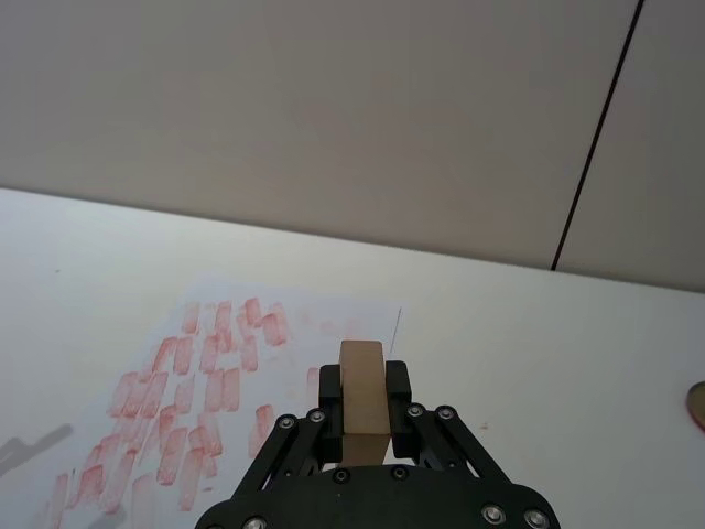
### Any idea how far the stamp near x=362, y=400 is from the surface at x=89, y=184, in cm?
56.4 centimeters.

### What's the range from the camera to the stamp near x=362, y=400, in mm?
157 millimeters.

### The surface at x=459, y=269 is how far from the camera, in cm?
46.6 centimeters.

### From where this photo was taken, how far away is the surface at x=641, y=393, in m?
0.341 meters.

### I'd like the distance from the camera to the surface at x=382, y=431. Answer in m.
0.151 meters.

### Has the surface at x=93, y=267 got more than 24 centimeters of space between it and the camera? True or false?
True.

